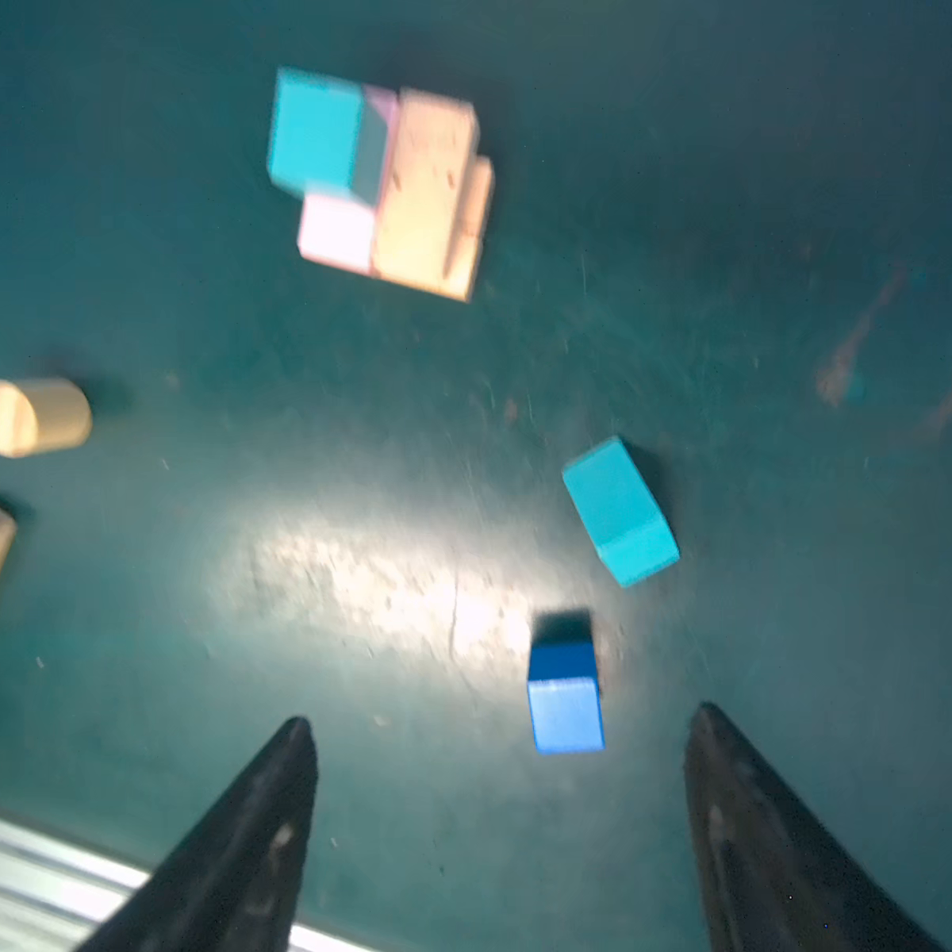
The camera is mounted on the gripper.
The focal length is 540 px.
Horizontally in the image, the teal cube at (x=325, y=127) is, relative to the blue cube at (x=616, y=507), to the left.
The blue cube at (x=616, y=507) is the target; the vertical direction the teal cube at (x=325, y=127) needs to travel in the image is down.
